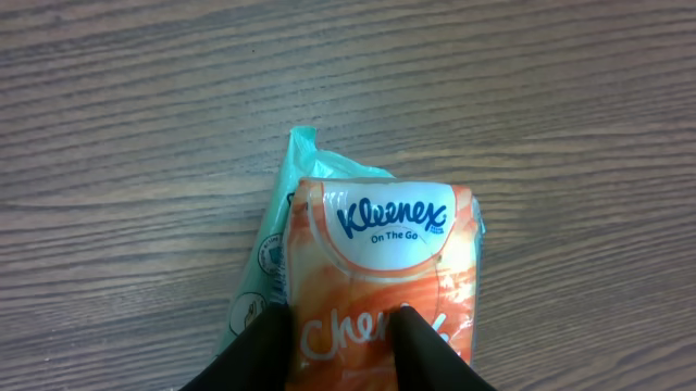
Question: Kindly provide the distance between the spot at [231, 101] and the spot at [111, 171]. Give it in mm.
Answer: About 78 mm apart.

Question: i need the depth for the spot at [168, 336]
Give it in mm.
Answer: 197 mm or so.

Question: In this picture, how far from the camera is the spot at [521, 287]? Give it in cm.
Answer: I'd estimate 23.9 cm.

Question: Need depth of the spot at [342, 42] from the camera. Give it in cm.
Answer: Looks like 22.8 cm.

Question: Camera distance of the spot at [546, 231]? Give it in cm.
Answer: It's about 24.5 cm away.

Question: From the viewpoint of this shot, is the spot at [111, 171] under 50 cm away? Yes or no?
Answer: Yes

